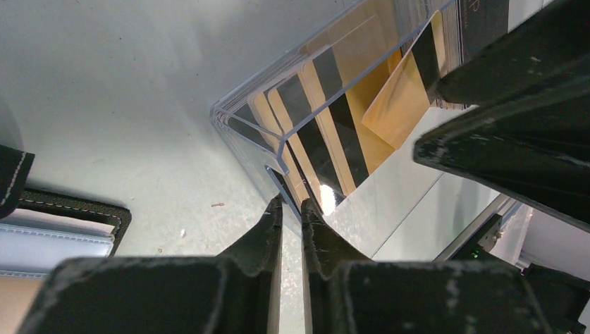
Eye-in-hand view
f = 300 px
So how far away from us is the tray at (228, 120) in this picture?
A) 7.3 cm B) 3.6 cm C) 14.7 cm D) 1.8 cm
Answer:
C)
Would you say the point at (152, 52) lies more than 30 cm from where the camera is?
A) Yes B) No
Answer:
B)
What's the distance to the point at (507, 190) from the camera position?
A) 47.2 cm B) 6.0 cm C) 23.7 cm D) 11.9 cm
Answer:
D)
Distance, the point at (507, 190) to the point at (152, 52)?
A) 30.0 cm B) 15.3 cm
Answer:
B)
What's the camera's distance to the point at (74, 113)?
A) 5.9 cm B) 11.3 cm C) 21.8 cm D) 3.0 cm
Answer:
B)
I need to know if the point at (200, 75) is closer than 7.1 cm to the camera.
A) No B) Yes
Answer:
A)
